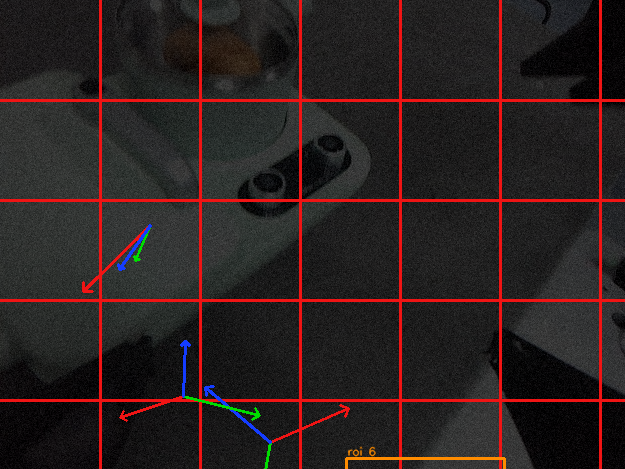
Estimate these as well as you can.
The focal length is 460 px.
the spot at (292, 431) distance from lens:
36.1 cm
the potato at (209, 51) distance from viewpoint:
39.8 cm
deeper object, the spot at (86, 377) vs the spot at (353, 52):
The spot at (353, 52)
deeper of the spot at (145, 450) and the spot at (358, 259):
The spot at (358, 259)
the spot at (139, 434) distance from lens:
34.2 cm
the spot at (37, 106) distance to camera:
39.2 cm
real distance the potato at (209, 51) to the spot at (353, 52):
32.8 cm
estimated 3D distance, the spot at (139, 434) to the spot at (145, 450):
1.3 cm
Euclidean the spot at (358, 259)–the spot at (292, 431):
17.7 cm
